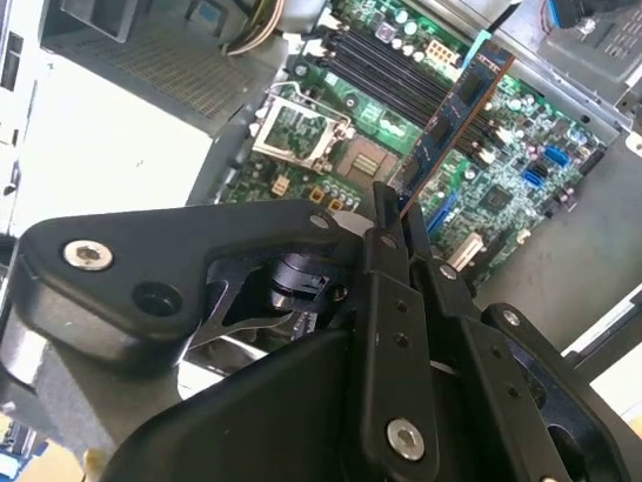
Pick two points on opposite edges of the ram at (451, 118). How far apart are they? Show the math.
True size ≈ 5.4 cm
Edge pixels: (400, 193), (501, 48)
Size in pixels = √((501 - 400)² + (193 - 48)²) = 177 px
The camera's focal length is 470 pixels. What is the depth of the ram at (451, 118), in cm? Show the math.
Depth = focal length · true size / size in pixels = 470 · 5.4 / 177 = 14.3 cm
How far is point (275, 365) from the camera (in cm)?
7.4
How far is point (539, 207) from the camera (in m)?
0.399
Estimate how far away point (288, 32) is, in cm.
33.9
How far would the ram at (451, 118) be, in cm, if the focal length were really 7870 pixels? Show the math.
Depth = focal length · true size / size in pixels = 7870 · 5.4 / 177 = 240.1 cm
